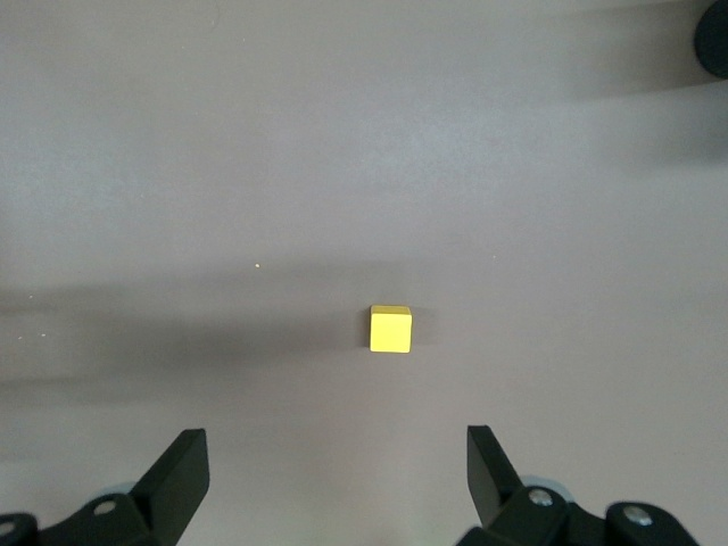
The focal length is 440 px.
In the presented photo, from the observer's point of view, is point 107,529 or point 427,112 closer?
point 107,529

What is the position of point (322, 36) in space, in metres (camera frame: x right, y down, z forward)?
(-0.053, -0.285, 0.524)

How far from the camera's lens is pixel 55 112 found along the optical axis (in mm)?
545

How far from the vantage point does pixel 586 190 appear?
55.2cm

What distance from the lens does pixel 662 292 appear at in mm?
575

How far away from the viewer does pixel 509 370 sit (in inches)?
23.55

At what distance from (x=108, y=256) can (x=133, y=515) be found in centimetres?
56.2

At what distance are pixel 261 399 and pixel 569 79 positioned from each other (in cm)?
57.4

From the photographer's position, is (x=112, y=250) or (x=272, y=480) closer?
(x=112, y=250)

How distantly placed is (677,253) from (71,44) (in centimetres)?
80.3

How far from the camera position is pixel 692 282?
572 mm

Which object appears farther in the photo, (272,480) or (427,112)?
(272,480)

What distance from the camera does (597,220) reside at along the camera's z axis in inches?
22.00

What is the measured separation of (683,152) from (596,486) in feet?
1.537

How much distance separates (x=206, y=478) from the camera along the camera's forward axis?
15.6cm

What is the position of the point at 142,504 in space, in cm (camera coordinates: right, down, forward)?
(-5.8, 5.9, 11.3)

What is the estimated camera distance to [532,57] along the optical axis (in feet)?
1.722

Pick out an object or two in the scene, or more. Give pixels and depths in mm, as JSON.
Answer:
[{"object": "block", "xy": [390, 329], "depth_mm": 540}]
